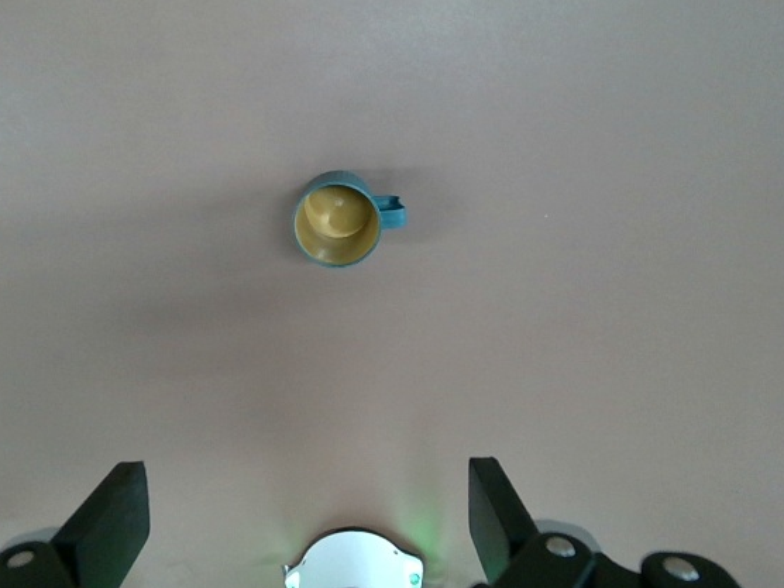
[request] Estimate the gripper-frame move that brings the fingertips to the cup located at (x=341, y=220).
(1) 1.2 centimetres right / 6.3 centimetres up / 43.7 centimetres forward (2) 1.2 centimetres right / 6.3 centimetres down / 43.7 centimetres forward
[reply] 1
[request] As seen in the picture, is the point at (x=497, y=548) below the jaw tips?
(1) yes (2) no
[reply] 1
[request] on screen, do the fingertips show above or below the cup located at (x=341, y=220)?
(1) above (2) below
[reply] 2
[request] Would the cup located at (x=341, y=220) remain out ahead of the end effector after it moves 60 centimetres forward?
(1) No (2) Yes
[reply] 1
